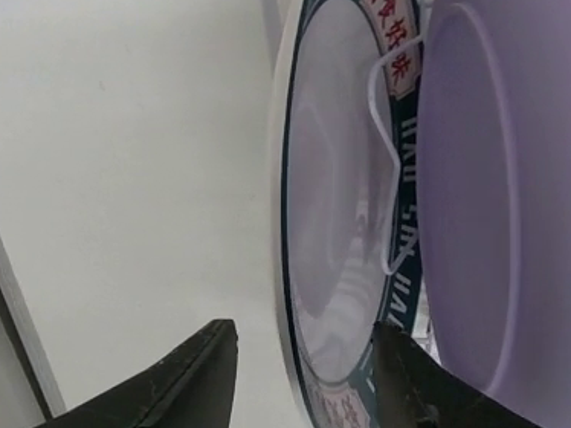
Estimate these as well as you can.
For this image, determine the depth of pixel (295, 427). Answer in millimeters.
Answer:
Its depth is about 395 millimeters.
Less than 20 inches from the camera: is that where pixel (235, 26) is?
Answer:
Yes.
